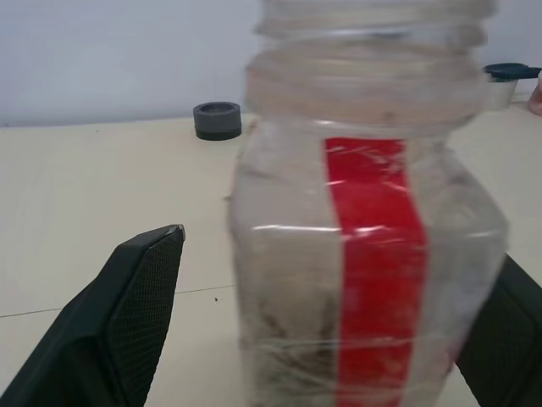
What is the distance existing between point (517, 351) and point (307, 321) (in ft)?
0.14

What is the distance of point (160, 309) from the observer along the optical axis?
0.08 meters

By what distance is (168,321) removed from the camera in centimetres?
8.5

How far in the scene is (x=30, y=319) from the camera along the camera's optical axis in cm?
18.9

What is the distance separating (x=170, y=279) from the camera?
0.288 feet

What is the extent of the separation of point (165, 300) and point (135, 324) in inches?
0.68

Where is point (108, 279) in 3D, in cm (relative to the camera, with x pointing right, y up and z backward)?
(-3.2, -1.5, -6.6)

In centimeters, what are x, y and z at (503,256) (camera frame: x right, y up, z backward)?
(5.2, -1.2, -7.4)

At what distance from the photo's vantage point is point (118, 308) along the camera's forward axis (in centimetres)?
6.1

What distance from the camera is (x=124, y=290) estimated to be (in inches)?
2.52

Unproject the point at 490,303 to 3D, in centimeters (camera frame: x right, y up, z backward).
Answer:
(4.7, -2.1, -7.1)

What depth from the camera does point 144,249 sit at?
7.5 cm

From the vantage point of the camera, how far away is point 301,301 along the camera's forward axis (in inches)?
2.99

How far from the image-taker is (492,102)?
452mm
